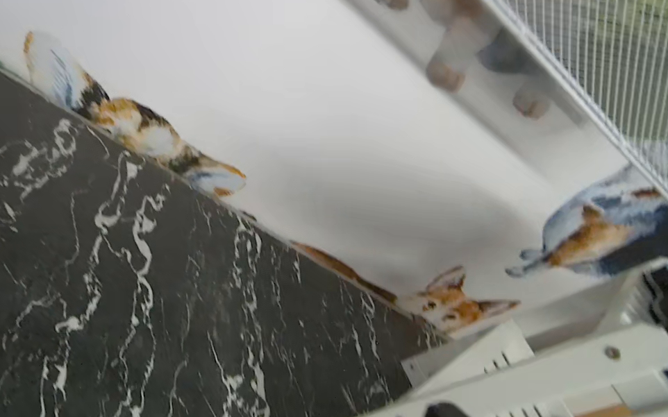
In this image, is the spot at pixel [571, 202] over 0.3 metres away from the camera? Yes
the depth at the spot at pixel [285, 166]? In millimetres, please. 555 millimetres
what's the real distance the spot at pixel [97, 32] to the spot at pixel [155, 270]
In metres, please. 0.225 metres
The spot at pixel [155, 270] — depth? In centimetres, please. 42.0 centimetres
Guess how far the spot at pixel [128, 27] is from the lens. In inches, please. 15.9 inches
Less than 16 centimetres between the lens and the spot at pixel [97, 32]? No
